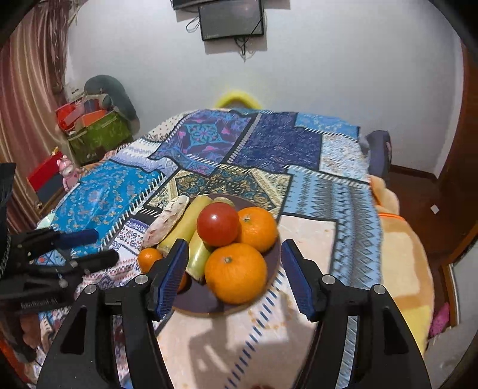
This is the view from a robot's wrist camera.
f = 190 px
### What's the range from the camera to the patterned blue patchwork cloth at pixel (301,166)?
14.8 in

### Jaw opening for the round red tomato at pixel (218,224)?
1.8 in

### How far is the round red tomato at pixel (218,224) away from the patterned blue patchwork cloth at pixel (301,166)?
10.5 in

